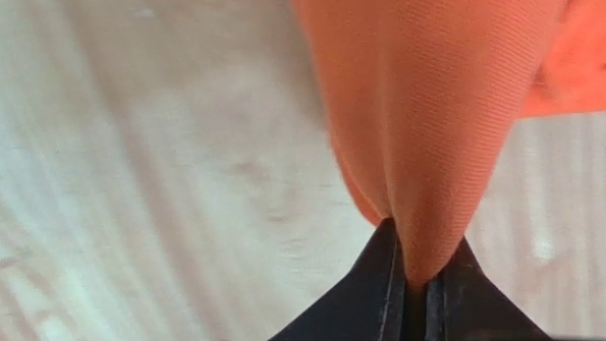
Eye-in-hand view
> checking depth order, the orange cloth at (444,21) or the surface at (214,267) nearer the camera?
the orange cloth at (444,21)
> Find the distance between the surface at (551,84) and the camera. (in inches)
11.7 inches
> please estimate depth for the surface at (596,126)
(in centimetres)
32.6 centimetres
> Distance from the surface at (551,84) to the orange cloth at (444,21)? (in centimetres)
21.1 centimetres
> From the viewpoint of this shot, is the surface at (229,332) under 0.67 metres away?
yes
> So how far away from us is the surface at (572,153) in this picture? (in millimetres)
327 millimetres
